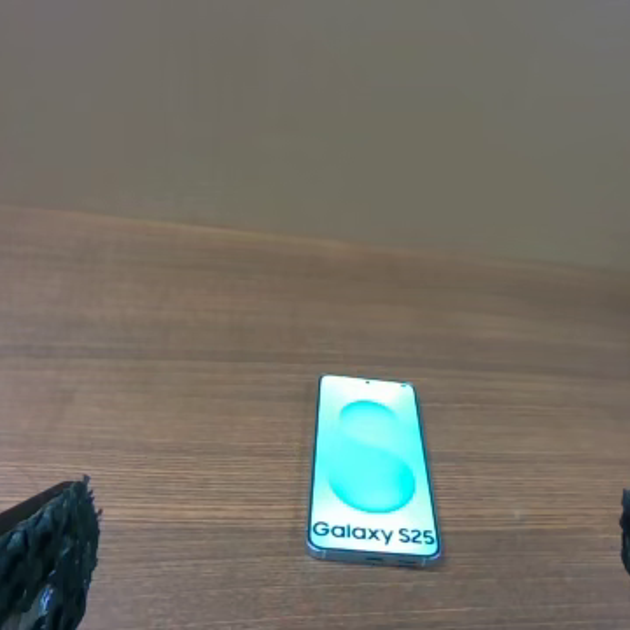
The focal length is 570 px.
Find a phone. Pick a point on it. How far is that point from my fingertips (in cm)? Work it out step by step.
Where the fingertips would meet: pixel (366, 517), depth ≈ 9.5 cm
Phone: pixel (373, 515), depth ≈ 30.7 cm
Forward = object depth - fingertip depth = 30.7 - 9.5 = 21.2 cm
Right of the fingertips ≈ 0.2 cm
Down from the fingertips ≈ 7.4 cm
Total distance = √(forward² + right² + down²) = √(21.2² + 0.2² + 7.4²) = 22.5 cm
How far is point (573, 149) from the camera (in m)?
0.606
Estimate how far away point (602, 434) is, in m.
0.411
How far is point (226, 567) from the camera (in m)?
0.267
